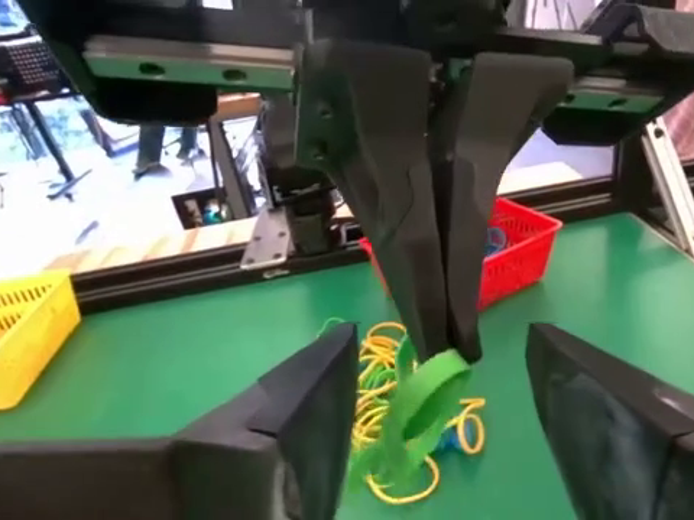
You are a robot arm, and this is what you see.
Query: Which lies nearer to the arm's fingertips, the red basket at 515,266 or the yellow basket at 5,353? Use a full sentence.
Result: The hand is nearer to either the red basket at 515,266 or the yellow basket at 5,353, and that one is the red basket.
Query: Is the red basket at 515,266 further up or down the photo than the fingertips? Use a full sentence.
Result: The red basket at 515,266 is further up in the photo.
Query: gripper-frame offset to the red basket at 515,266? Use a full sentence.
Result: It's 8.8 cm to the right, 8.3 cm down and 28.1 cm forward in the gripper's frame.
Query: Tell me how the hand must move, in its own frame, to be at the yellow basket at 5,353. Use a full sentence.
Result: It's 33.0 cm to the left, 14.0 cm down and 23.0 cm forward in the gripper's frame.
